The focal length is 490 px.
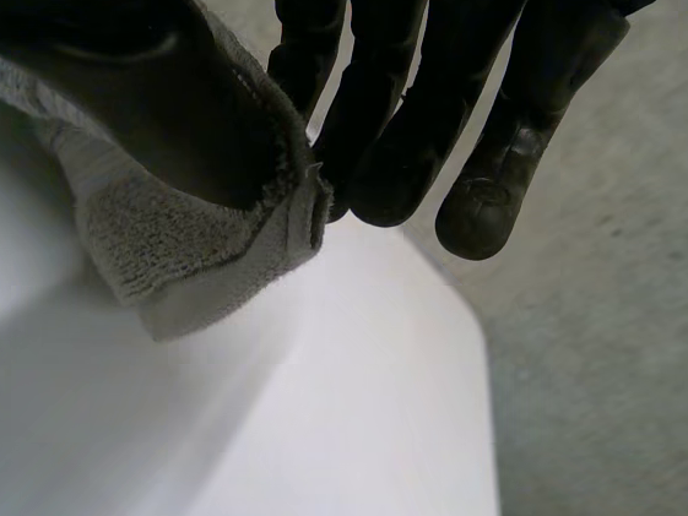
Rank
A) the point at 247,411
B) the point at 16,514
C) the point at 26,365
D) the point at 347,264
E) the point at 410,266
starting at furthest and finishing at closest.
the point at 410,266
the point at 347,264
the point at 247,411
the point at 26,365
the point at 16,514

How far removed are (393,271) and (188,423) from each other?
35.4cm

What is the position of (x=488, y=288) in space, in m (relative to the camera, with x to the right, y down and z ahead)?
(0.202, 0.043, 0.686)

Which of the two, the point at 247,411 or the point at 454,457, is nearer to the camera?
the point at 247,411

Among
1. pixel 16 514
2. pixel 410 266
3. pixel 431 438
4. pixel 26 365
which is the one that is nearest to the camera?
pixel 16 514

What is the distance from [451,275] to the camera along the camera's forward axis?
691mm

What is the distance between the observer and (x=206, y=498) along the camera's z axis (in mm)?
202

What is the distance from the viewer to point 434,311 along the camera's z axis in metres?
0.570

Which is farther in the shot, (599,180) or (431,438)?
(599,180)

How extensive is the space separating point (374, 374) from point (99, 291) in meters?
0.215

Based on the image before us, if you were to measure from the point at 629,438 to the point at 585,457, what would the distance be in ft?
0.233

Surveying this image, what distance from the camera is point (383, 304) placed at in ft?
1.519

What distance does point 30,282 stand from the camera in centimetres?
20.0

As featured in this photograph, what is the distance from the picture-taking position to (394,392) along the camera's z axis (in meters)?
0.378

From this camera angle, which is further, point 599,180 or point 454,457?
point 599,180

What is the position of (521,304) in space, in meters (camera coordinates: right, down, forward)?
(0.247, 0.065, 0.683)

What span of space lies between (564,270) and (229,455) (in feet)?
1.824

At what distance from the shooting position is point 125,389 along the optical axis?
8.05 inches

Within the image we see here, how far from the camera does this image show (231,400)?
0.804 ft

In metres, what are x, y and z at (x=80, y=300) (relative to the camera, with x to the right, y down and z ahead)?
(-0.120, 0.019, 0.213)

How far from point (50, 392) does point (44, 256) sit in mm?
66

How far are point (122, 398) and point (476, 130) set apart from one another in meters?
0.534

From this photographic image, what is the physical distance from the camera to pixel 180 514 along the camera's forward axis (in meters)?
0.190
